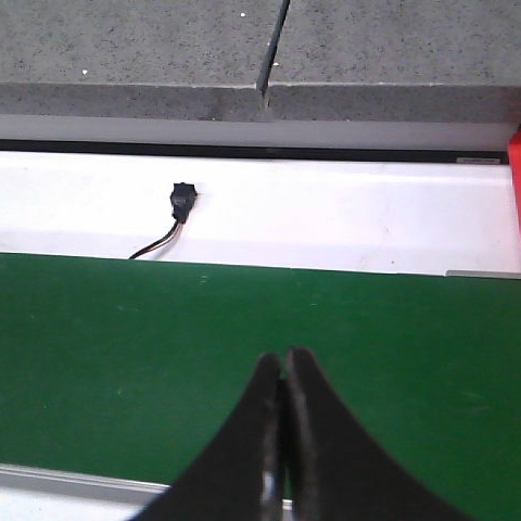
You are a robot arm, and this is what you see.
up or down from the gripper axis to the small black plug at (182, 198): down
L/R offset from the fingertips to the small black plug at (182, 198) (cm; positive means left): +9.7
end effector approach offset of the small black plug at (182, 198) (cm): 39.0
